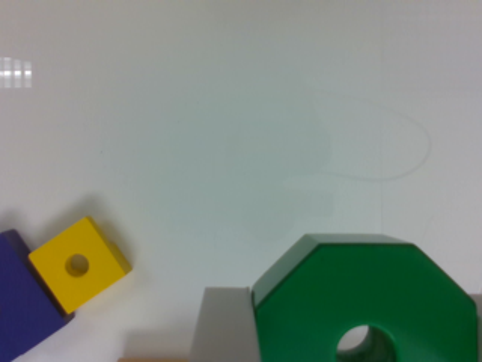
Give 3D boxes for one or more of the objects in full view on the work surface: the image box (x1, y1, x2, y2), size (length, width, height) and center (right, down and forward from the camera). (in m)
- yellow cube block: [29, 217, 131, 314]; [0.053, 0.049, 0.017]; [-0.113, 0.058, 0.334] m

